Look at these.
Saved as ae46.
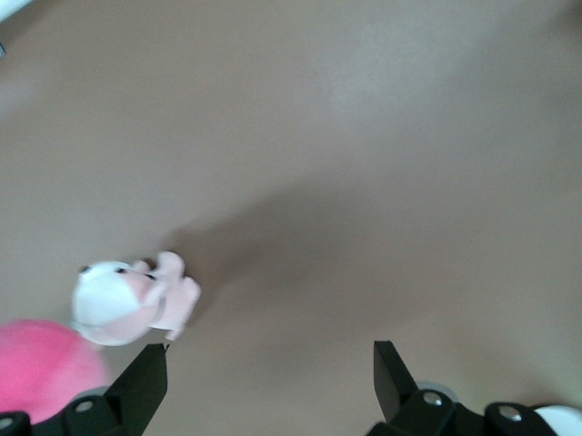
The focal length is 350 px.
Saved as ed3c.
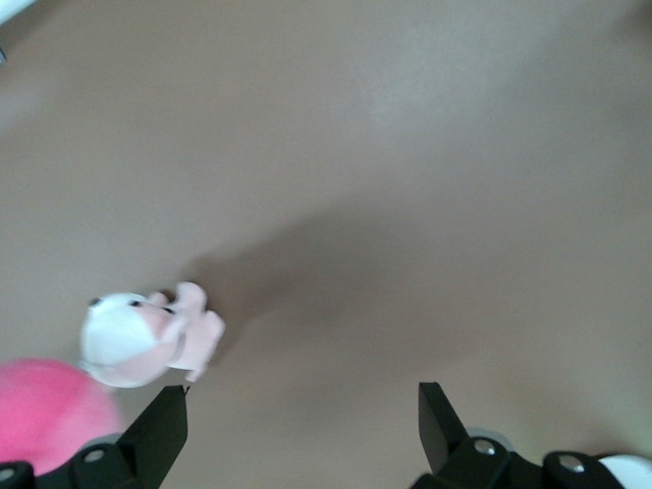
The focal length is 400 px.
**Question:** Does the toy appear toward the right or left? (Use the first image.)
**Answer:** left

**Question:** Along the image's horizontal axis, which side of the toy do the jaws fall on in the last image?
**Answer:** right

